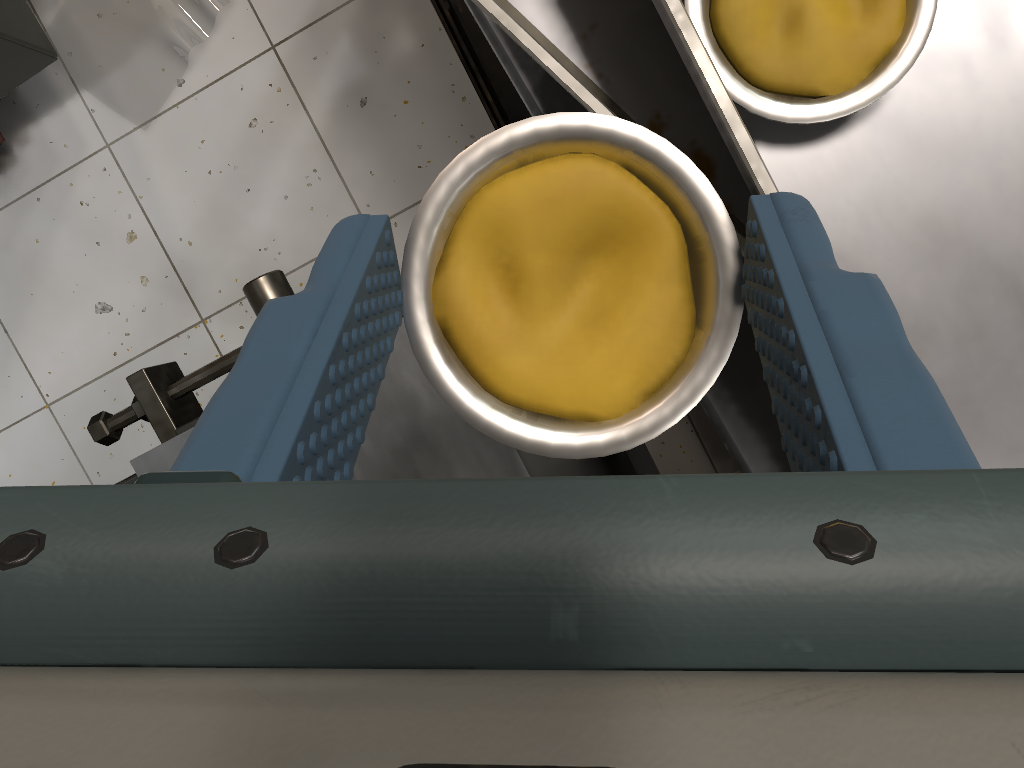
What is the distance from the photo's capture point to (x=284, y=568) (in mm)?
73

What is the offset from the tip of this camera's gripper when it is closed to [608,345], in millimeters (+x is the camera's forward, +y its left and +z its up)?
(2, -8, -17)

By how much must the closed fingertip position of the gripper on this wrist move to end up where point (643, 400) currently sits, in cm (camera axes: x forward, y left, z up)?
(0.4, -1.5, -2.8)

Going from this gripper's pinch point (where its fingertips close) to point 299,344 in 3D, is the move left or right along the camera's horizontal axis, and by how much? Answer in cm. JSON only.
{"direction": "left", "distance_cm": 4.1}

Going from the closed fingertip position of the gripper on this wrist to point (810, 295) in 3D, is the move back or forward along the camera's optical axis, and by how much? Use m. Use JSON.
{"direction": "back", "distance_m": 0.039}

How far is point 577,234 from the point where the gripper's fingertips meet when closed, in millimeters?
4

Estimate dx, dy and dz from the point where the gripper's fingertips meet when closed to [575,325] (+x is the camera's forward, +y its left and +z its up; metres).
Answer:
(0.005, -0.002, -0.013)

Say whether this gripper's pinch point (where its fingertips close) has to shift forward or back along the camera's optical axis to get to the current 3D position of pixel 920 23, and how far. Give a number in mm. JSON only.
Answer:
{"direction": "forward", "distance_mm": 62}

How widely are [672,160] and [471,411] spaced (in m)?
0.059

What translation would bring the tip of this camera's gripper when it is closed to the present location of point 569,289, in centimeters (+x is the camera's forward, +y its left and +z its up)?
(0.5, -0.1, -0.6)

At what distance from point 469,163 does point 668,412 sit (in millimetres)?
59

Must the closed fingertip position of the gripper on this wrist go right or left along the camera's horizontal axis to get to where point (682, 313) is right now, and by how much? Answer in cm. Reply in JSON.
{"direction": "right", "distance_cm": 2.1}

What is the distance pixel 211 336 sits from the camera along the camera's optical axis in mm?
1293

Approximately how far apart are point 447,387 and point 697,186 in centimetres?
5.9

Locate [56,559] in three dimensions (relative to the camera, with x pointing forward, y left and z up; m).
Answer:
(0.076, 0.040, -0.015)

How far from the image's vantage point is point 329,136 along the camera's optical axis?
1235 mm

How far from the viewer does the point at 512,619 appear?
0.218 ft

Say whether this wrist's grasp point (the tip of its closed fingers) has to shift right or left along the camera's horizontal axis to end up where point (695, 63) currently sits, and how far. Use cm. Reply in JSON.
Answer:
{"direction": "right", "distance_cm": 3.4}

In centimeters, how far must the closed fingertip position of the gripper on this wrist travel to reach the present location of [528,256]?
0.7

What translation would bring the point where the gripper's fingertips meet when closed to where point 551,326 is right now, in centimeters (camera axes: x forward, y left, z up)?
(0.5, 0.3, -1.3)
